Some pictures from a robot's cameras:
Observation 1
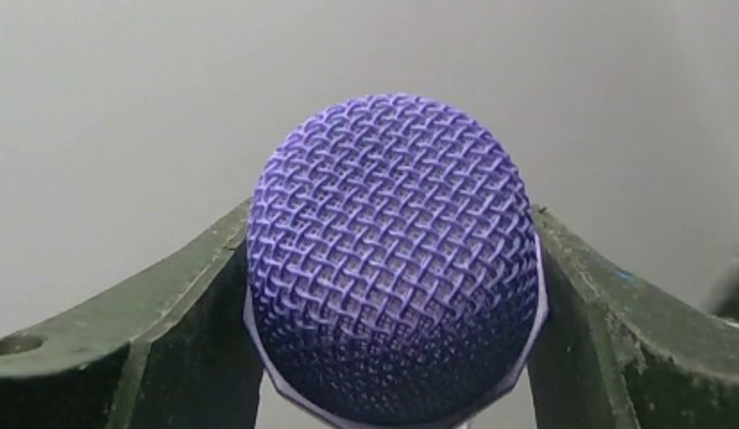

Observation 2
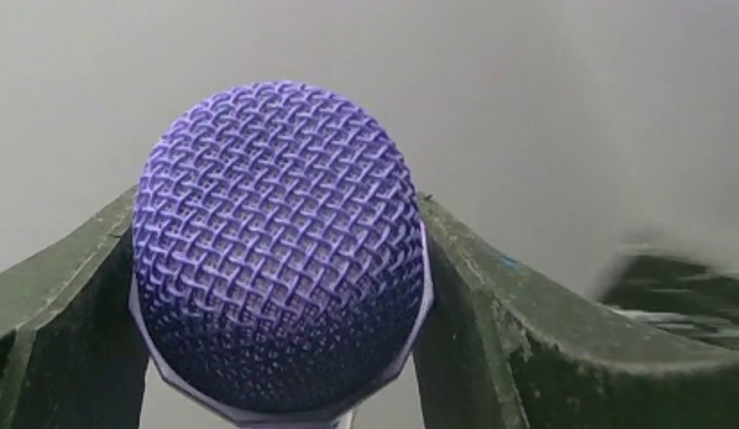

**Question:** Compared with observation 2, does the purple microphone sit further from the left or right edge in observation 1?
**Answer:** left

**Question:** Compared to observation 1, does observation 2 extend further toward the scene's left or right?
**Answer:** right

